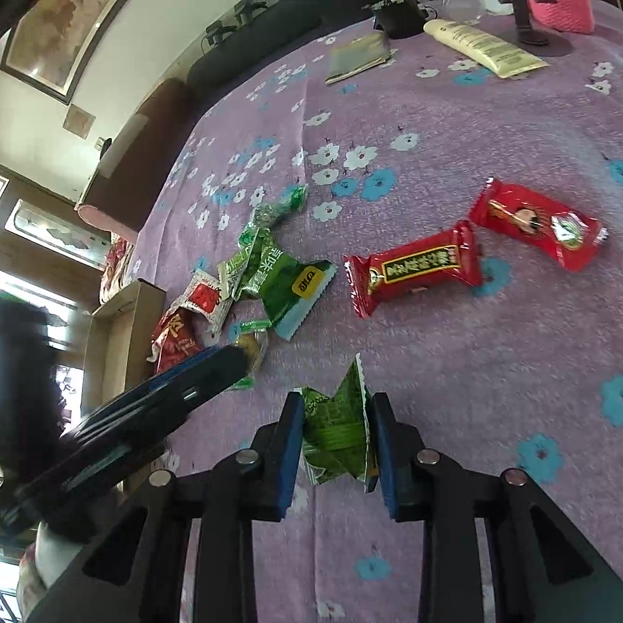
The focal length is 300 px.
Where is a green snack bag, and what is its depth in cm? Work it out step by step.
Pixel: (288, 286)
Edge pixels: (257, 267), (313, 304)
Size in the image = sqrt((313 - 257)^2 + (304 - 267)^2) = 67 px
Actual size: about 3.9 cm
Distance from the camera = focal length * actual size / size in the image = 300 * 3.9 / 67 = 17.5 cm
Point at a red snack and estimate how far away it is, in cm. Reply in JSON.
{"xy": [424, 262], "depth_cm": 12.8}
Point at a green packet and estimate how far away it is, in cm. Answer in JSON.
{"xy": [264, 215], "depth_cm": 20.2}
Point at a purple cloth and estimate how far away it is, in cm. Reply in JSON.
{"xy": [549, 371], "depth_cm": 9.9}
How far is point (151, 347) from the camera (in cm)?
27.0
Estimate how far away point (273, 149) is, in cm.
25.7
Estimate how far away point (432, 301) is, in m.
0.14
